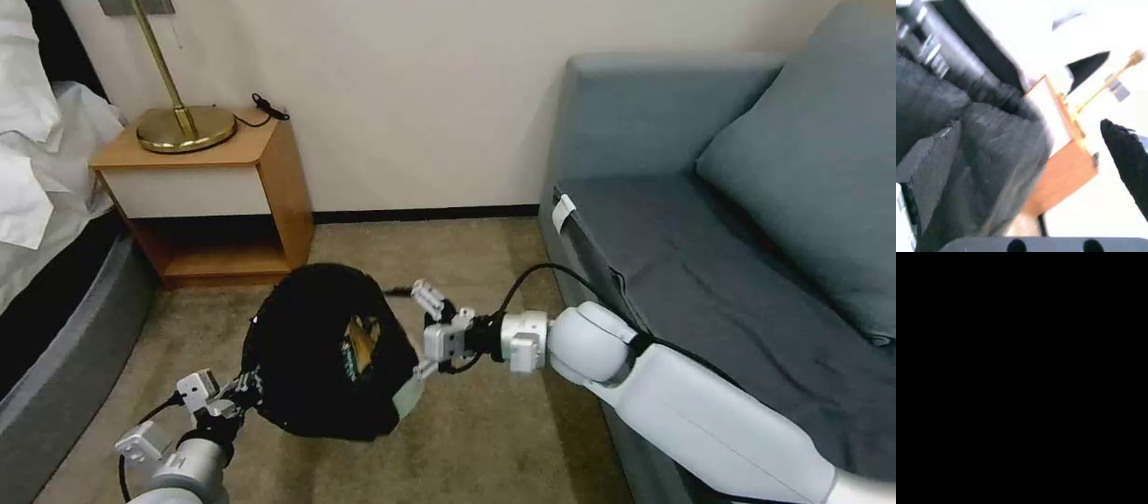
- Does point (1068, 51) lie farther from the camera than the wooden nightstand at (1064, 168)?
= Yes
- Give the depth of point (1104, 30) relative to the camera. I need it in cm. Roughly is fine.
= 109
- In this picture, how far from the camera is point (1082, 54), in cm? Roughly is fine.
= 111
- How long would a straight line from point (1104, 30) to the wooden nightstand at (1064, 168) be, in cm? Roughly is fine.
= 73
- need distance point (922, 21) to point (1068, 51)
I need it in cm. Roughly is fine.
= 96
- How far away does point (1101, 66) sit from the point where this was shot, in cm? Roughly is fine.
= 121
- Find the depth of point (922, 21). I need it in cm. Roughly is fine.
= 26
